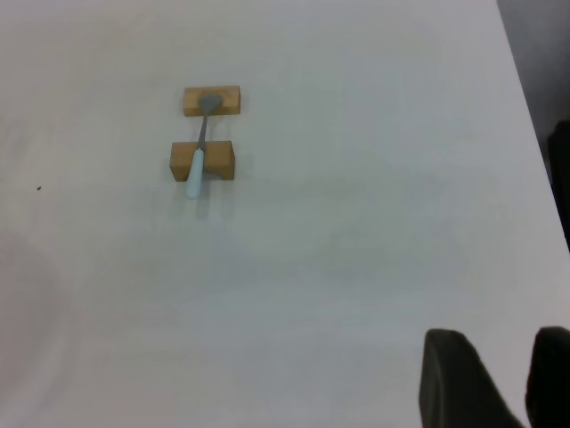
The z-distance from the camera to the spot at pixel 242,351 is 47 cm.
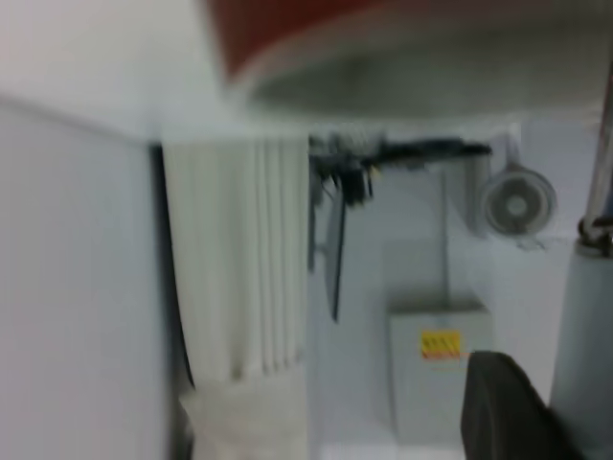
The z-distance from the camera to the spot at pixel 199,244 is 76 cm.
